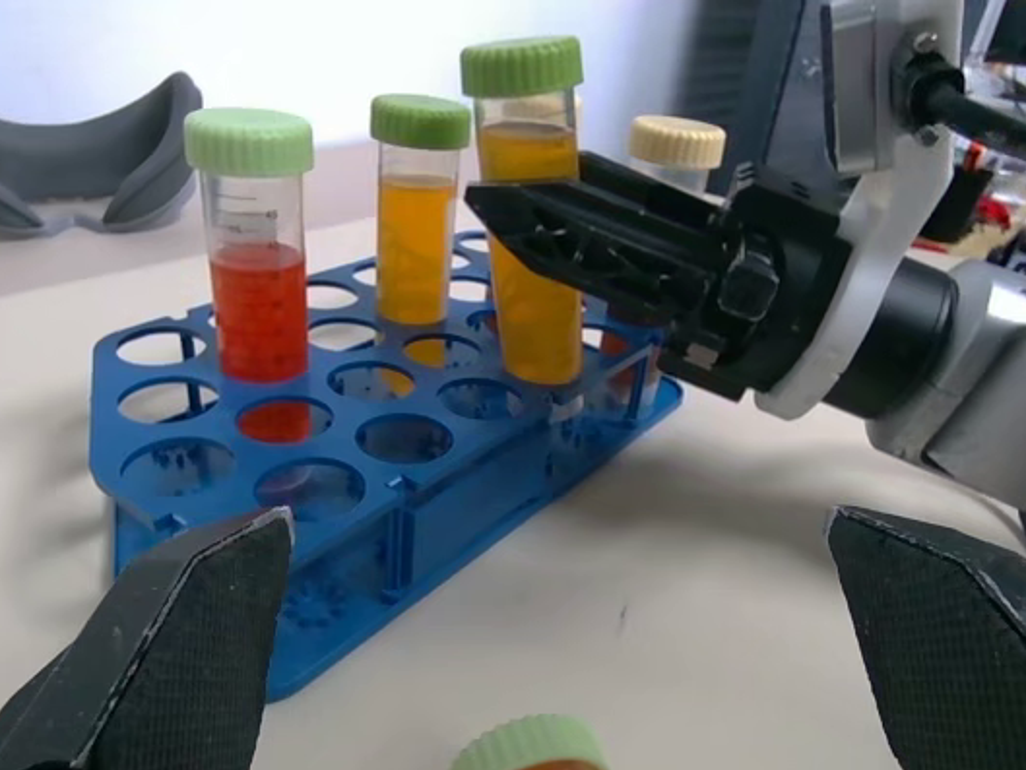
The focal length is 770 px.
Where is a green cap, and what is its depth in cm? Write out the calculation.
Pixel: (229, 140)
Edge pixels: (185, 142), (311, 142)
Size in pixels = 311 - 185 = 126 px
Real size ≈ 3.2 cm
Depth = focal length × real size / size in pixels = 770 × 3.2 / 126 = 19.6 cm
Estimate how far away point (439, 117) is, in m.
0.245
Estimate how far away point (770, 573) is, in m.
0.250
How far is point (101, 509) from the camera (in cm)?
24.8
